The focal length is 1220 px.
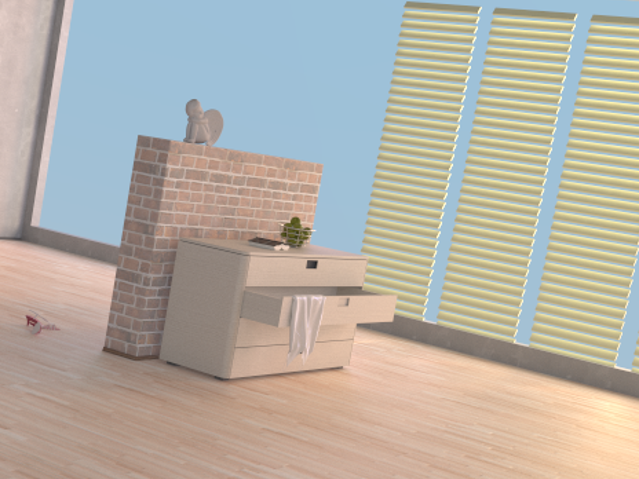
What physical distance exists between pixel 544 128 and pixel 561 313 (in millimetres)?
1154

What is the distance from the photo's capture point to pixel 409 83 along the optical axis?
8311mm

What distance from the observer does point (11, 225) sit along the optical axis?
32.6ft

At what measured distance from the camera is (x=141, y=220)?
18.8ft

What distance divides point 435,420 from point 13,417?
2132 millimetres

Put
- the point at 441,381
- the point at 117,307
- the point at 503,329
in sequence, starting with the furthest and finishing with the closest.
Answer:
the point at 503,329 > the point at 441,381 > the point at 117,307

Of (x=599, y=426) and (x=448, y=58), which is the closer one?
(x=599, y=426)

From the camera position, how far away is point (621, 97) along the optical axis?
7.60m

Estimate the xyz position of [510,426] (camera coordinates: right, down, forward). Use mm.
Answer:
(882, 872, 5843)

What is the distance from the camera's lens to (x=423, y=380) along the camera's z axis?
21.9ft

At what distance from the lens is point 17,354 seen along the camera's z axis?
17.6 feet

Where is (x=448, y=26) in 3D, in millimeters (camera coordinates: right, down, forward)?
(838, -1401, 8191)

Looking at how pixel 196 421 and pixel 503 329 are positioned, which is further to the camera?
pixel 503 329

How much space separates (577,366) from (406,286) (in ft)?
4.12

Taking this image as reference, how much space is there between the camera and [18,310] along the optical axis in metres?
6.54

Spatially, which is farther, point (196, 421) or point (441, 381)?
point (441, 381)

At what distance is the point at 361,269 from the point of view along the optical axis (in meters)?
6.51

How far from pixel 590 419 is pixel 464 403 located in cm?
70

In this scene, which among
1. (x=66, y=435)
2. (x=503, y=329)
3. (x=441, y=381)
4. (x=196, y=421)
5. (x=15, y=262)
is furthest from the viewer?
(x=15, y=262)

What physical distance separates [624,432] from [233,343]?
2.04 metres

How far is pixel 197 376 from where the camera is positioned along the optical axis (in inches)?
222

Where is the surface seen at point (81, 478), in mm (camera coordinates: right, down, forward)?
(-729, 736, 3700)

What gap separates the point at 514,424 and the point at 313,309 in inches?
43.4
